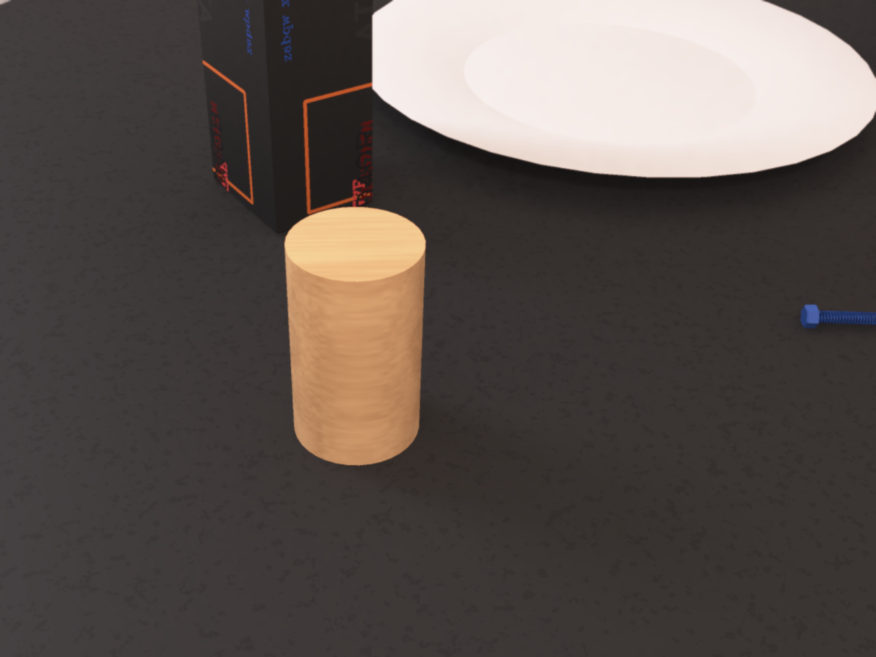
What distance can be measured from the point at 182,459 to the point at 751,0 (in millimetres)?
384

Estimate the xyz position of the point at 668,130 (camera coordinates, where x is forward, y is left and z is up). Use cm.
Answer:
(44.1, -9.2, 7.9)

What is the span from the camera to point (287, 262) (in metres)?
0.262

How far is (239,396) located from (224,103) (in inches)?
4.62

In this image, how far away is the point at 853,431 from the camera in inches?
11.95

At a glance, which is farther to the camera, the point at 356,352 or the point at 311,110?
the point at 311,110

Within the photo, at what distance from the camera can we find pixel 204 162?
1.358 ft

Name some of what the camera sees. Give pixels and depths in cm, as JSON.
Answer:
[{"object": "cylinder", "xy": [355, 332], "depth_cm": 26.0}]

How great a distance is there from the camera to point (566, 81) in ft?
1.563

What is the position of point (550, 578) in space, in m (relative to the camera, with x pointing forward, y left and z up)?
(0.257, -0.026, -0.058)

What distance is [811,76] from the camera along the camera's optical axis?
18.63 inches

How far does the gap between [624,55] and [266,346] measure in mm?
257

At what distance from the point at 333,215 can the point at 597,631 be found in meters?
0.117

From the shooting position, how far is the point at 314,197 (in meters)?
0.376

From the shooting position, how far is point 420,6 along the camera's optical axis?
0.517 metres

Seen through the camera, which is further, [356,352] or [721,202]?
[721,202]

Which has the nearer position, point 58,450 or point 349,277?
point 349,277

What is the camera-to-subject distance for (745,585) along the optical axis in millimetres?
258
